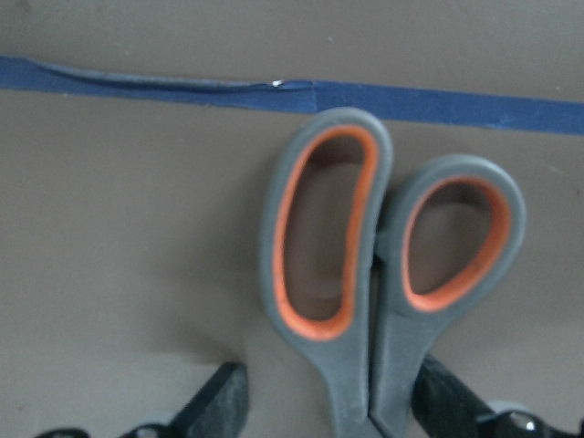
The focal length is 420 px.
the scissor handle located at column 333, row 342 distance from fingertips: 33 mm
